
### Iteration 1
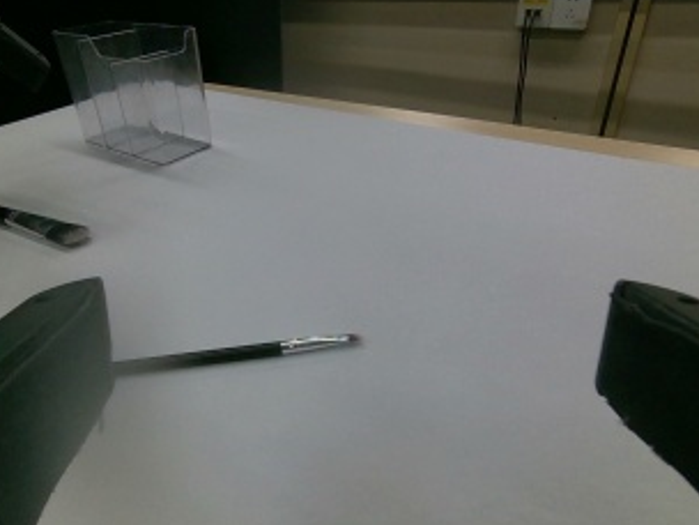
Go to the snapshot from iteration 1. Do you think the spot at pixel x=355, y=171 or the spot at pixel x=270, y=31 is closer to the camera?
The nearer one is the spot at pixel x=355, y=171.
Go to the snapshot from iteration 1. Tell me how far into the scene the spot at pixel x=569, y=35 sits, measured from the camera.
It's 132.0 cm away.

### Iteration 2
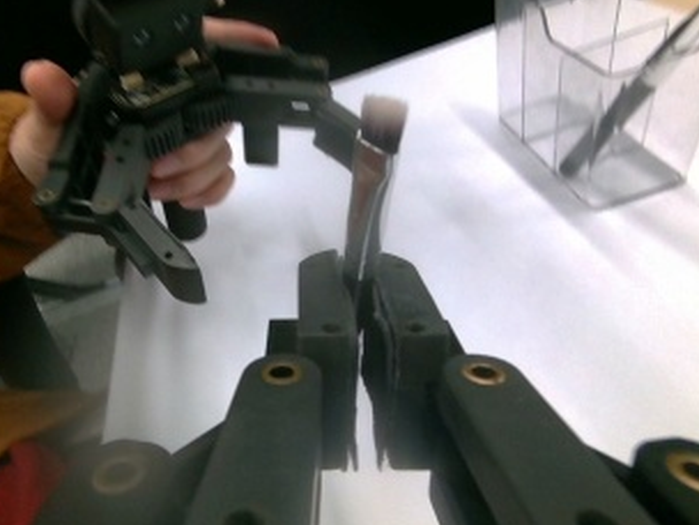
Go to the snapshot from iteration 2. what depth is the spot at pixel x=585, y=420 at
The spot at pixel x=585, y=420 sits about 22.1 cm away.

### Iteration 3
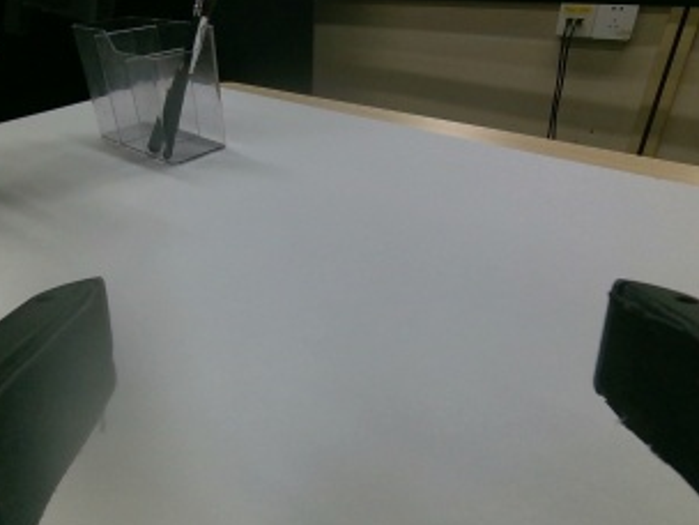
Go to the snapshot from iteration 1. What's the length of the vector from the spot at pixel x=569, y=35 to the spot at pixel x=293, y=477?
Around 144.3 cm, point to point.
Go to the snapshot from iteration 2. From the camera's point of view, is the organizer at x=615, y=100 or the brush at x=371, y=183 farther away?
The farther one is the organizer.
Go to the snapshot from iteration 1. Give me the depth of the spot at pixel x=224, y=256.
Approximately 28.9 cm.
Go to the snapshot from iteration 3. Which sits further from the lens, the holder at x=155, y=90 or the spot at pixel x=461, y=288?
The holder at x=155, y=90 is the more distant one.
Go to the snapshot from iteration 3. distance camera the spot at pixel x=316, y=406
It's roughly 19.5 cm from the lens.
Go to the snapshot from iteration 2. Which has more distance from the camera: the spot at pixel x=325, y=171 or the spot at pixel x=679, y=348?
The spot at pixel x=325, y=171 is the more distant one.
